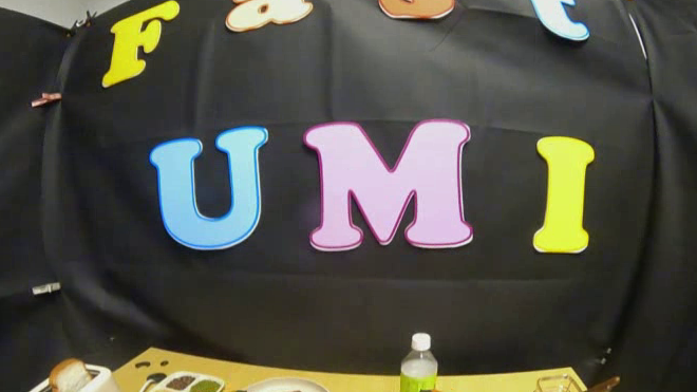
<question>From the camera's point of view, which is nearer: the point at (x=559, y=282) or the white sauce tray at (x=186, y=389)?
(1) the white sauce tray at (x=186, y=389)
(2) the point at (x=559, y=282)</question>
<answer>(1)</answer>
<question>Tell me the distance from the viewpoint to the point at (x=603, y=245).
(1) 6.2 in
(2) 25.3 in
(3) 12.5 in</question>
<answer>(2)</answer>
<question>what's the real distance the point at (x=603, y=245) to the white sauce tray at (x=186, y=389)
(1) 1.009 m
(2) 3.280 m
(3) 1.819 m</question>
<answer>(1)</answer>
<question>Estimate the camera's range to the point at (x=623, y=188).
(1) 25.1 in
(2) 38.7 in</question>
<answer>(1)</answer>
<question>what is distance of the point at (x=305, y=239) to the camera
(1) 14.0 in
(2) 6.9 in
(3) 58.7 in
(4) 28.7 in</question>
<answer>(4)</answer>
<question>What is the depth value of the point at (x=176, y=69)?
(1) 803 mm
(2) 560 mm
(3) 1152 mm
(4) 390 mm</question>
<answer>(1)</answer>
